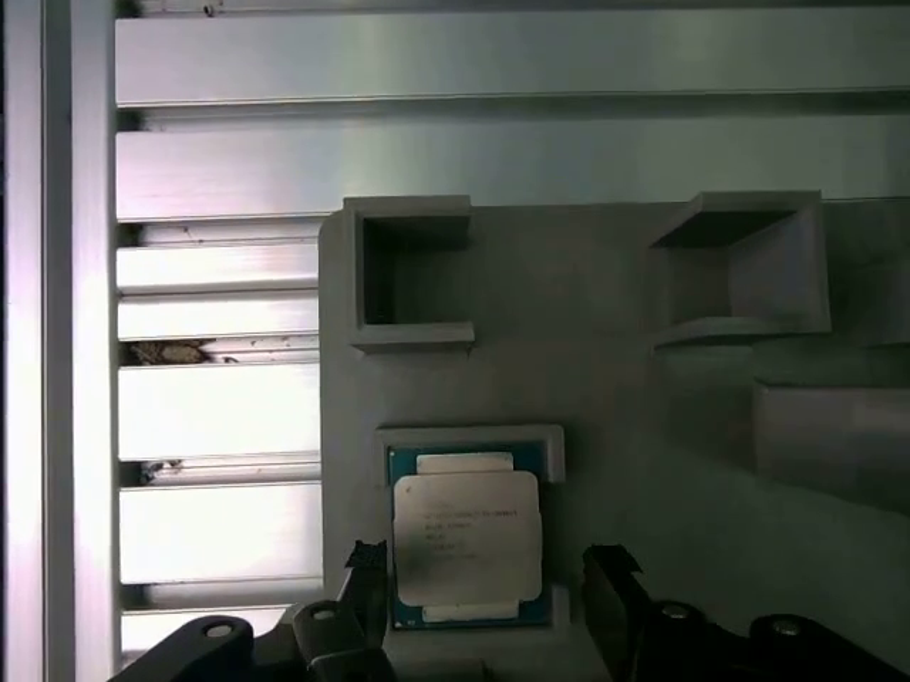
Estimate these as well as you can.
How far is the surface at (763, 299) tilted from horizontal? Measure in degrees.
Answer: 88
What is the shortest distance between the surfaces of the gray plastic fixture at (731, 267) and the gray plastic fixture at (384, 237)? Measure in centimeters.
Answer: 5.9
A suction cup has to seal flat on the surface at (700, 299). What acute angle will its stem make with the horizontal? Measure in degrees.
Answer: 88
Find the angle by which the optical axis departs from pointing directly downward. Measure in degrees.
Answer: 4
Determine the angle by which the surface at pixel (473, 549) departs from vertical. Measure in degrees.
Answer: 87
